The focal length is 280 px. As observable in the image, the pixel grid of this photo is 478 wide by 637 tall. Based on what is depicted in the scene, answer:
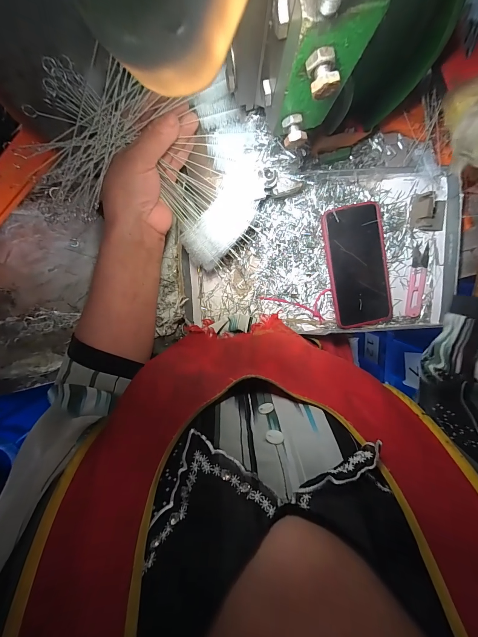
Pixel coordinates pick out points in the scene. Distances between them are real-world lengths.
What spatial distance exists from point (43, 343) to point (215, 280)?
0.843 ft

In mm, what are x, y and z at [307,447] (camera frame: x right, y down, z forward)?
(45, 86, 188)

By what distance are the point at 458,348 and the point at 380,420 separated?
6.14 inches

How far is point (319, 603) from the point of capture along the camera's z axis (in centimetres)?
12.8

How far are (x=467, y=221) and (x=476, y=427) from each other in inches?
11.52

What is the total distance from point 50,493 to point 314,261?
0.363 meters

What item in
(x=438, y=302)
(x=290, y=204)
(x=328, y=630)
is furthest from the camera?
(x=438, y=302)

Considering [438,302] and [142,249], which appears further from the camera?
[438,302]

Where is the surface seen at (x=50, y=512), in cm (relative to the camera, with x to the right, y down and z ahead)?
(-11.5, 11.8, 17.3)

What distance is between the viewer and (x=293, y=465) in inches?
6.94

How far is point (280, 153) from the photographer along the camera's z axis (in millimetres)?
306

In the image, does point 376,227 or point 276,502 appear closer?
point 276,502

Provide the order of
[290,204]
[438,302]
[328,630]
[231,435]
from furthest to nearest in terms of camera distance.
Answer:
[438,302], [290,204], [231,435], [328,630]

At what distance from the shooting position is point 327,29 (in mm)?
125

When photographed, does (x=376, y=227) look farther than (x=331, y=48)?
Yes

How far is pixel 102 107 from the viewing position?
0.234 meters

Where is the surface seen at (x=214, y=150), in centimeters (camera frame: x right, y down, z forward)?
(-2.5, -16.8, 28.3)

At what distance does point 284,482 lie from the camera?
165mm

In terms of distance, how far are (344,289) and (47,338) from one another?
419mm

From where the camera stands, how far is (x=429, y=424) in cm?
22.1

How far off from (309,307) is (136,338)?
0.787 ft

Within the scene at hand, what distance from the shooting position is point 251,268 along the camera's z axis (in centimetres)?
39.1

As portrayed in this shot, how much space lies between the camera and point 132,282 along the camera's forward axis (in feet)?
0.894
